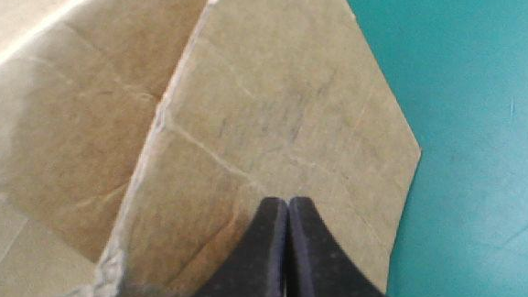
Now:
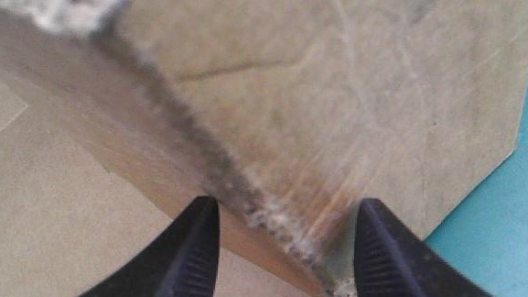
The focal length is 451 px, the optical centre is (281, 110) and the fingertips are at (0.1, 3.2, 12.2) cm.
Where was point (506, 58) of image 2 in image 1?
[372, 108]
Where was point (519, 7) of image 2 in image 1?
[361, 80]
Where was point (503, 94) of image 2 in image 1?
[386, 127]
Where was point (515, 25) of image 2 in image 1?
[365, 89]
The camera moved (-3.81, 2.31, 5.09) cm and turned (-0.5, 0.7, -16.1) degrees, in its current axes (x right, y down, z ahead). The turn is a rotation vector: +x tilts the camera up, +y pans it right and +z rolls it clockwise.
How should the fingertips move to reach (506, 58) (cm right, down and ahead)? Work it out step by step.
Same point in image 1: (372, 108)
Lens distortion: small
Without the rotation = (372, 108) rotated by (0.5, -0.7, 16.1) degrees = (364, 129)
Shift in x = 364 - 506 = -142 px
Pixels from centre = 364 - 281 = 83 px
Depth = (focal length × move right - pixels from centre × move ahead) / shift = (451 × (-3.81) - 83 × 5.09) / (-142) = (-1718.31 - 422.47) / (-142) = -2140.78 / (-142) = 15.1 cm
Right of the camera = (x - centre x) × depth / focal length = (506 - 281) × 15.1 / 451 = 7.5 cm
Down from the camera = (y - centre y) × depth / focal length = (58 - 110) × 15.1 / 451 = -1.7 cm
Offset = (right, down, depth) - fingertips = (7.5, -1.7, 15.1) - (0.1, 3.2, 12.2) = (7.4, -4.9, 2.9) cm
Would the fingertips close on that exact spot? no
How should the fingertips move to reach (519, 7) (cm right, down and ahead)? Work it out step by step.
Same point in image 1: (361, 80)
Lens distortion: small
Without the rotation = (361, 80) rotated by (0.5, -0.7, 16.1) degrees = (361, 99)
Shift in x = 361 - 519 = -158 px
Pixels from centre = 361 - 281 = 80 px
Depth = (focal length × move right - pixels from centre × move ahead) / shift = (451 × (-3.81) - 80 × 5.09) / (-158) = (-1718.31 - 407.2) / (-158) = -2125.51 / (-158) = 13.5 cm
Right of the camera = (x - centre x) × depth / focal length = (519 - 281) × 13.5 / 451 = 7.1 cm
Down from the camera = (y - centre y) × depth / focal length = (7 - 110) × 13.5 / 451 = -3.1 cm
Offset = (right, down, depth) - fingertips = (7.1, -3.1, 13.5) - (0.1, 3.2, 12.2) = (7.0, -6.3, 1.3) cm
Would the fingertips close on that exact spot? no
